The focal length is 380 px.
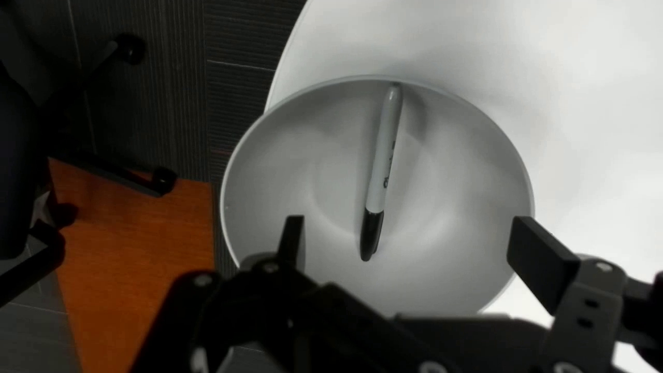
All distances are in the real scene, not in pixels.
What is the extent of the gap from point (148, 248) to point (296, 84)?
1254 mm

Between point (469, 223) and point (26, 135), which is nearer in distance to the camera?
point (469, 223)

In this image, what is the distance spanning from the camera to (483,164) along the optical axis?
22.9cm

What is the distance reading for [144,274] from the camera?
1367 millimetres

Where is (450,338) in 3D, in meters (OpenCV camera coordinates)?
(0.027, 0.035, 0.089)

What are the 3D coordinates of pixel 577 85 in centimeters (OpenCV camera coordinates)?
(14.5, -6.2, 22.7)

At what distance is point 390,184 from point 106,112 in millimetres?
1096

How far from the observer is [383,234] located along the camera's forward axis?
0.285 m

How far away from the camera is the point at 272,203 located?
0.828 feet

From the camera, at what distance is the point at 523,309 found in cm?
31.0

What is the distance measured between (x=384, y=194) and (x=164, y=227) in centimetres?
117.5

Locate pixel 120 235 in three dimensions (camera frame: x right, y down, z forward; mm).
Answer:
(-730, 161, 1296)

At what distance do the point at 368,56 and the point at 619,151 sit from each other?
17.0cm

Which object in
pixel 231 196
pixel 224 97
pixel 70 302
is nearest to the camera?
pixel 231 196

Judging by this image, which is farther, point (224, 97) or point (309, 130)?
point (224, 97)

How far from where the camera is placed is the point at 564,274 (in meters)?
0.123

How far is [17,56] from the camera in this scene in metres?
1.059

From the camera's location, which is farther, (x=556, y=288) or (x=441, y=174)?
(x=441, y=174)

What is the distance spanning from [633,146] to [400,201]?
15.0cm

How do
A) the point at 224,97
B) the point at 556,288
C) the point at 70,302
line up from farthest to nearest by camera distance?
the point at 70,302 → the point at 224,97 → the point at 556,288

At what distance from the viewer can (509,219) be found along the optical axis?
220mm

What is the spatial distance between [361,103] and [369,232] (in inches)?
3.54

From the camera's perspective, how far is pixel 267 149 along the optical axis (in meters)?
0.222
